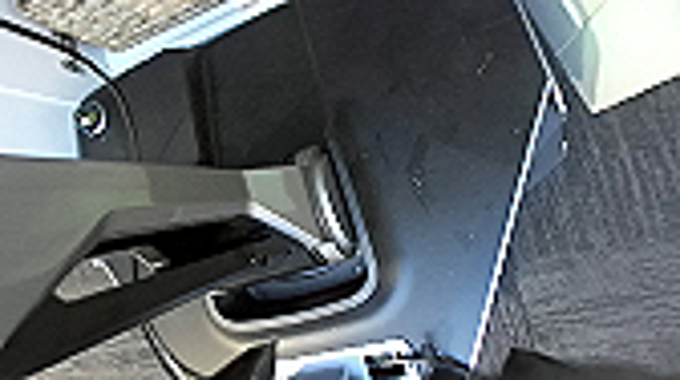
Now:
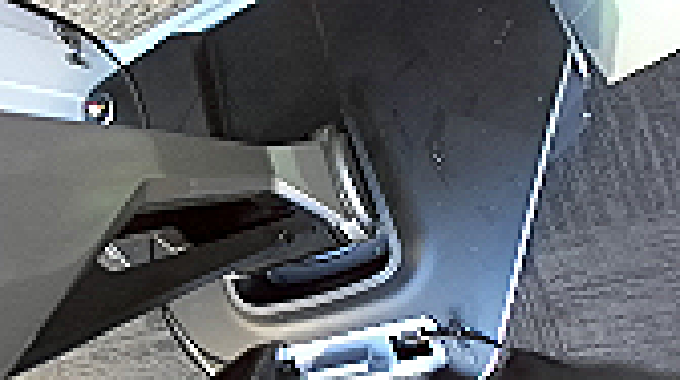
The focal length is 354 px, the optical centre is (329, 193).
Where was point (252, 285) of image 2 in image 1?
[232, 301]
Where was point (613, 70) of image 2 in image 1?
[595, 101]
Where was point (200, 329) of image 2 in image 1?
[180, 345]
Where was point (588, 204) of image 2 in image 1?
[571, 229]
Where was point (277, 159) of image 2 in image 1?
[253, 184]
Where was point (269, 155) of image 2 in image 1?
[245, 180]
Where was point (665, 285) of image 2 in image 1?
[644, 313]
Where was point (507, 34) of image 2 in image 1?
[488, 66]
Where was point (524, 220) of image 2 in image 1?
[499, 244]
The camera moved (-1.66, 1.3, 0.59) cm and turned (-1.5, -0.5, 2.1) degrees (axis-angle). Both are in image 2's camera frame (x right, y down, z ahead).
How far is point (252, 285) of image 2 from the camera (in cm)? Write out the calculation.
Same point in image 1: (232, 301)
Lens distortion: small
Without the rotation = (232, 301) rotated by (1.5, 0.5, -2.1) degrees = (240, 294)
Parallax in x = 240 - 252 = -12 px
Pixels from centre = 240 - 329 = -89 px
Depth = (focal length · move right - pixels from centre · move ahead) / parallax = (354 · (-1.66) - (-89) · 0.59) / (-12) = (-587.64 - (-52.51)) / (-12) = -535.13 / (-12) = 44.6 cm
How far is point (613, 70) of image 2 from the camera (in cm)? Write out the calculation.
Same point in image 1: (595, 101)
Lens distortion: small
Without the rotation = (595, 101) rotated by (1.5, 0.5, -2.1) degrees = (598, 80)
Parallax in x = 598 - 613 = -15 px
Pixels from centre = 598 - 329 = 269 px
Depth = (focal length · move right - pixels from centre · move ahead) / parallax = (354 · (-1.66) - 269 · 0.59) / (-15) = (-587.64 - 158.71) / (-15) = -746.35 / (-15) = 49.8 cm
